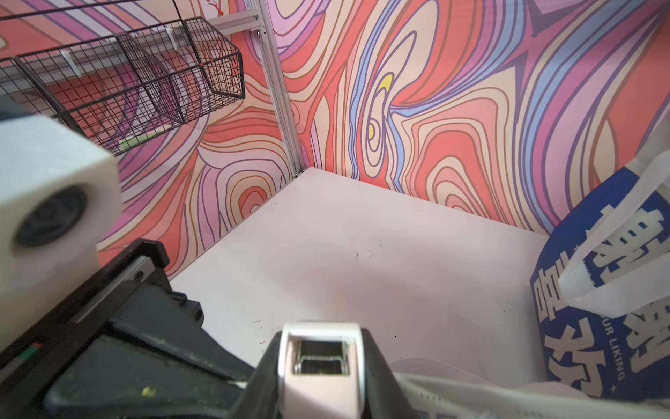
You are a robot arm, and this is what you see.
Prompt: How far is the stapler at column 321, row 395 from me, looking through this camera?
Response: 77 mm.

